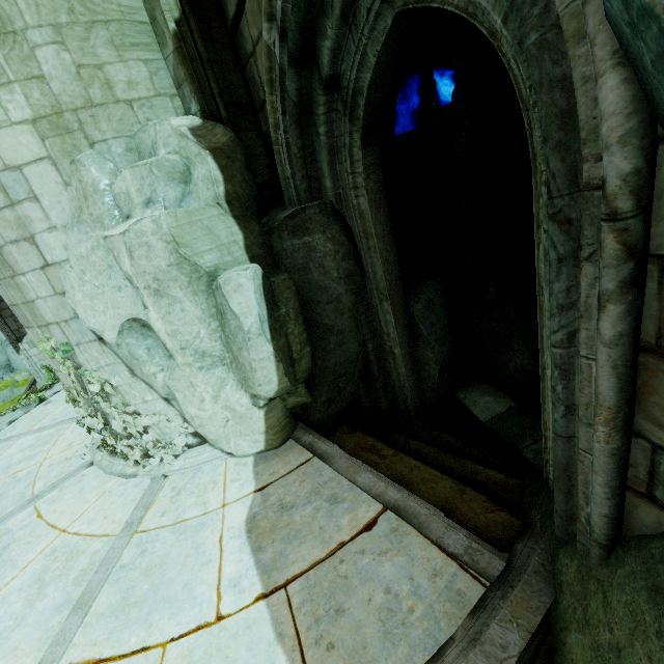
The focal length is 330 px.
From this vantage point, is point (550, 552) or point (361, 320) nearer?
point (550, 552)

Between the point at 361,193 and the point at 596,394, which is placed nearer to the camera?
the point at 596,394

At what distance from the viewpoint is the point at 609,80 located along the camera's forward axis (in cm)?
123

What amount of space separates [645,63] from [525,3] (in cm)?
80

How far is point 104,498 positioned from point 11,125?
17.6 feet

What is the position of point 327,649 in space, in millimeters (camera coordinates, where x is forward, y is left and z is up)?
(2846, 40, -2726)

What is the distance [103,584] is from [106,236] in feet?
13.7

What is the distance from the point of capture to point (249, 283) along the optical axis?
3.92 m

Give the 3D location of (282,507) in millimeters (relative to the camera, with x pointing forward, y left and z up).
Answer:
(4305, 639, -2280)

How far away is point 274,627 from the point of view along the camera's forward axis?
3.11 meters

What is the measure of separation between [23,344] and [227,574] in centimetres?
1485

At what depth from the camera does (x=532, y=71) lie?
1559 millimetres

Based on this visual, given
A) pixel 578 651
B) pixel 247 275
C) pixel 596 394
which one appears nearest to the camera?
pixel 596 394

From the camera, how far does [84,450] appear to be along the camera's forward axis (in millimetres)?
7008

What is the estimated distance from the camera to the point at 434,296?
5293mm

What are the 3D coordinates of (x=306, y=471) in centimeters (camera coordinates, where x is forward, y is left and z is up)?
(476, 36, -200)

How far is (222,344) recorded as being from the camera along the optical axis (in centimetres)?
450

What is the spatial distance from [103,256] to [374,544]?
4.73 m

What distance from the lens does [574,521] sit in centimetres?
257

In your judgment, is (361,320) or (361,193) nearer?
(361,193)

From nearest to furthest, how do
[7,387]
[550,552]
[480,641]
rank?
1. [480,641]
2. [550,552]
3. [7,387]

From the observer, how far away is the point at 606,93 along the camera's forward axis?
1.26 metres

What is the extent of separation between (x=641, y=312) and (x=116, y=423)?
6.45 metres
